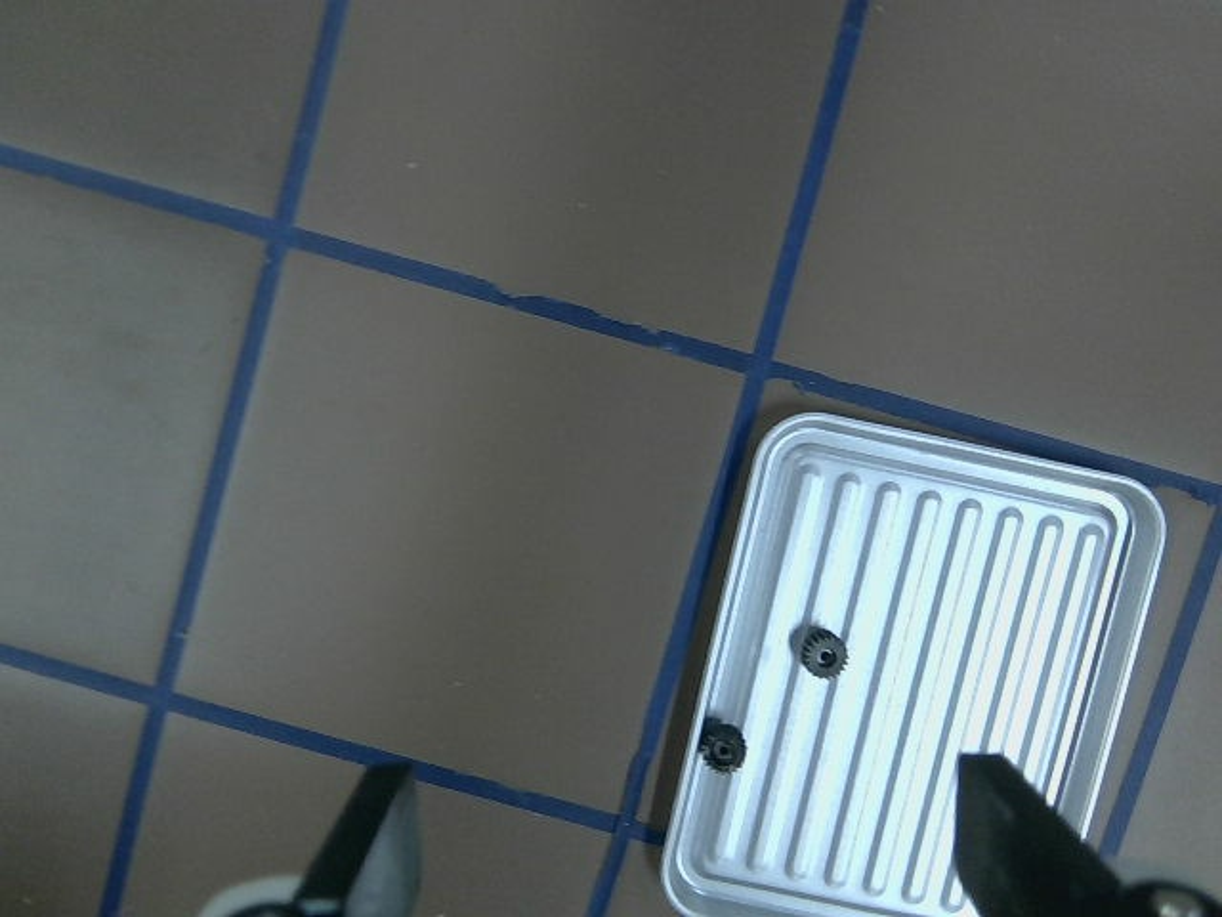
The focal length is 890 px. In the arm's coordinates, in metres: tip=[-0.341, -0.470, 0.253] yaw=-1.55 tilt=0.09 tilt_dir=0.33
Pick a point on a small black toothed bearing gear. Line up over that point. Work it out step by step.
Small black toothed bearing gear: at (825, 654)
Going straight down, the gripper lands at: (658, 567)
Error right in the image ≈ 0.078 m
Error up in the image ≈ -0.043 m
Image right, in the arm's axes = (cos(yaw), sin(yaw)) = (cos(-1.55), sin(-1.55)) = (0.021, -1.000)
Image up, in the arm's axes = (-sin(yaw), cos(yaw)) = (1.000, 0.021)
Move = error right × image right + error up × image up = 0.078 × (0.021, -1.000) + (-0.043) × (1.000, 0.021) = (-0.041, -0.079) m
Target = tip + move = (-0.341, -0.470) + (-0.041, -0.079) = (-0.382, -0.549) m
Distance to move = √((-0.041)² + (-0.079)²) = 0.089 m
Lined up before the move (within 0.02 m)? 0.089 ≥ 0.02, so no
